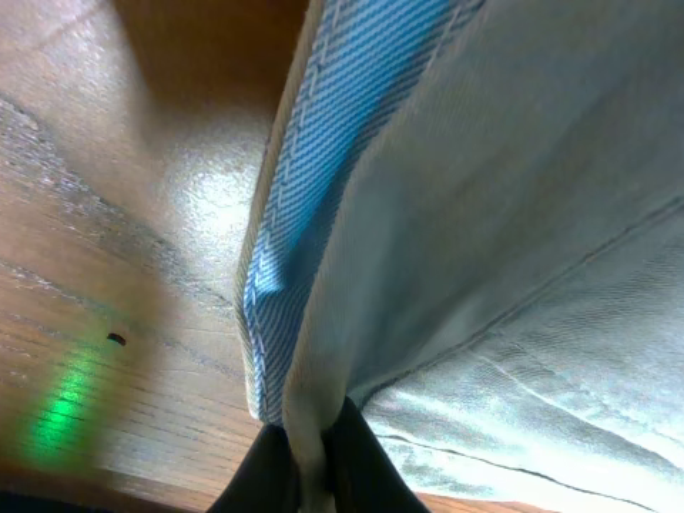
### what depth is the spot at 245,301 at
The camera sees the spot at 245,301 at a depth of 0.080 m.

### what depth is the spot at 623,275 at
The camera sees the spot at 623,275 at a depth of 0.080 m.

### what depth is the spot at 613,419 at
The camera sees the spot at 613,419 at a depth of 0.113 m.

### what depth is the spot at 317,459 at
The camera sees the spot at 317,459 at a depth of 0.071 m.

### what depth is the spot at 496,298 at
The camera sees the spot at 496,298 at a depth of 0.083 m.

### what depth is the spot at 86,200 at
The camera sees the spot at 86,200 at a depth of 0.066 m.

